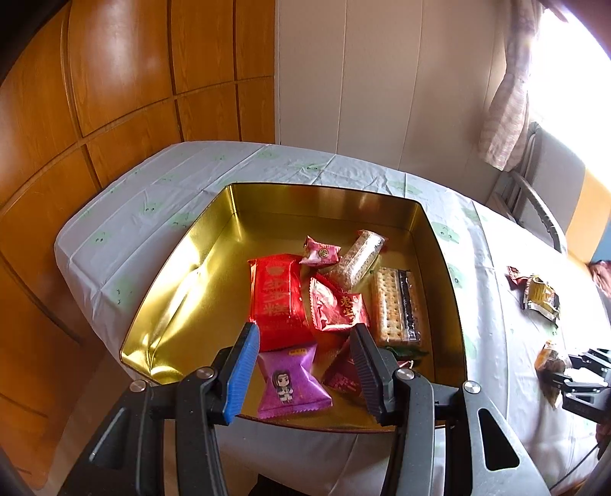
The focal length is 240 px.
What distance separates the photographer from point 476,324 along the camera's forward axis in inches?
8.51

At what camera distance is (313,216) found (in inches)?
13.16

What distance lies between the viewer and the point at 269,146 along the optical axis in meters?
0.54

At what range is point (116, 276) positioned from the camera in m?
0.25

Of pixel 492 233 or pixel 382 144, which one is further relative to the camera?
pixel 382 144

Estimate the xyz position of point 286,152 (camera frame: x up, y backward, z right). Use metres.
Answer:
(0.268, -0.505, -0.039)

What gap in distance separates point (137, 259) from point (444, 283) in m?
0.38

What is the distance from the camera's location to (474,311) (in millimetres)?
228

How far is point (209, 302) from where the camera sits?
237 mm

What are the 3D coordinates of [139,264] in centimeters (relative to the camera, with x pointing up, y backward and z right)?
(0.3, -27.0, -22.7)

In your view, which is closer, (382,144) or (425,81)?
(425,81)

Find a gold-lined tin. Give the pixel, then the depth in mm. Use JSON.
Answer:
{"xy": [180, 260], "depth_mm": 230}

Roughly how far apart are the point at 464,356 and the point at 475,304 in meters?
0.14

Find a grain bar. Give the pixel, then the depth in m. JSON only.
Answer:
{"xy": [359, 260], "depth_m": 0.246}

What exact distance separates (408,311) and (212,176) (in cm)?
43.1

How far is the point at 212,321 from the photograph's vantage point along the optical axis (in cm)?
22.2

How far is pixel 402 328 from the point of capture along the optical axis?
0.637 feet

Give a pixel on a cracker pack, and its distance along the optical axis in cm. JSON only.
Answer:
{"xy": [395, 305], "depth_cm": 21.1}

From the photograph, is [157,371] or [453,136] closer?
[157,371]

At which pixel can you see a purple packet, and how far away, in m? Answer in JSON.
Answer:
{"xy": [290, 382], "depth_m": 0.156}

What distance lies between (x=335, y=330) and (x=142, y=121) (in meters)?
0.83
